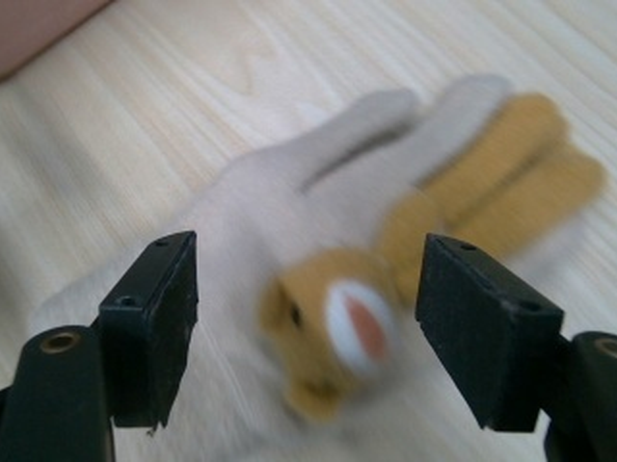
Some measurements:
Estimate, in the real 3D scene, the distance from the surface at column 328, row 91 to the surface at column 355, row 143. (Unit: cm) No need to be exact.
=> 5
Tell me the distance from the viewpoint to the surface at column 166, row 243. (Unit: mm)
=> 90
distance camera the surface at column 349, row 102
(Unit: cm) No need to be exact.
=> 19
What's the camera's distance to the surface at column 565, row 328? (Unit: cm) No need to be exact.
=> 16
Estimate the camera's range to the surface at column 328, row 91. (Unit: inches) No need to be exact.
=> 8
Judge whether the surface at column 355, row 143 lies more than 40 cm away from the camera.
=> no
